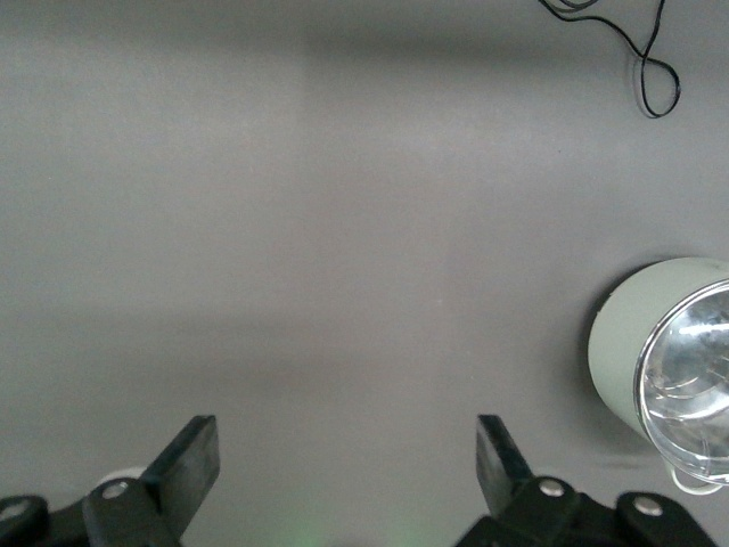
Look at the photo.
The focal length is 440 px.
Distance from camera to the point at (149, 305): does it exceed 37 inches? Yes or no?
No.
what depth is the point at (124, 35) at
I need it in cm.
55.5
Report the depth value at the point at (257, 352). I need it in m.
0.628
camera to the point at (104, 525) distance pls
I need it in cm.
9.5
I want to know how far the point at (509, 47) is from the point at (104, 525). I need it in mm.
616
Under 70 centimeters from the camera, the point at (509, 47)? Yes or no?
Yes.
